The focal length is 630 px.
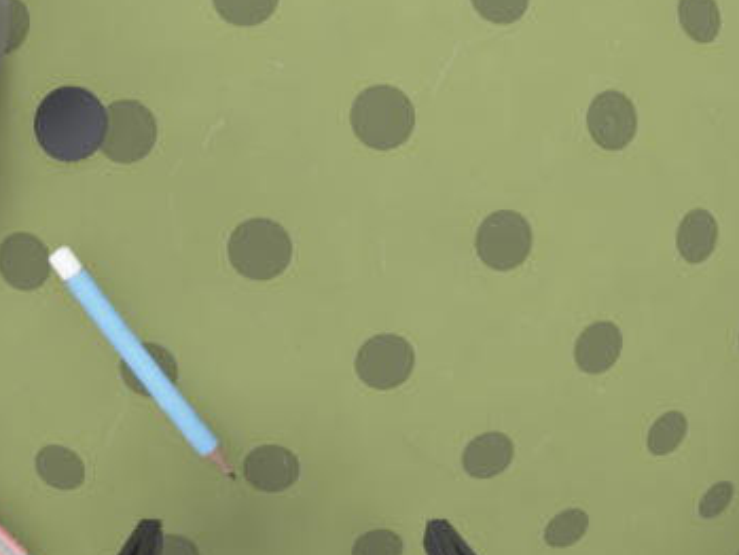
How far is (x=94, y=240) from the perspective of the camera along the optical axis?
175 millimetres

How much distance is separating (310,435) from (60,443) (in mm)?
86

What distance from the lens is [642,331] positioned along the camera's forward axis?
0.207 meters

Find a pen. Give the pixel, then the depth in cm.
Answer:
(138, 356), 17.9 cm

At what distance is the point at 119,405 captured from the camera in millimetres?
189

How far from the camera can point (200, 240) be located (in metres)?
0.179

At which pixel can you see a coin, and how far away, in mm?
(70, 123), 163 mm

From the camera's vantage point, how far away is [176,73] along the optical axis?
16.6 cm

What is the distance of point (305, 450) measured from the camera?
7.91 inches

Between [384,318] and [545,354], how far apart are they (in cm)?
5.7

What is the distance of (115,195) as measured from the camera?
0.172 m

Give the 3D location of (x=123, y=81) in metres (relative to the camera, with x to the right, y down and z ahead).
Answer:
(-0.069, -0.057, 0.165)

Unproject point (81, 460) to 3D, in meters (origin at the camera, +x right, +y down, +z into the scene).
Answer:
(-0.097, 0.063, 0.192)

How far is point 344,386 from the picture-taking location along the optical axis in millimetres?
197
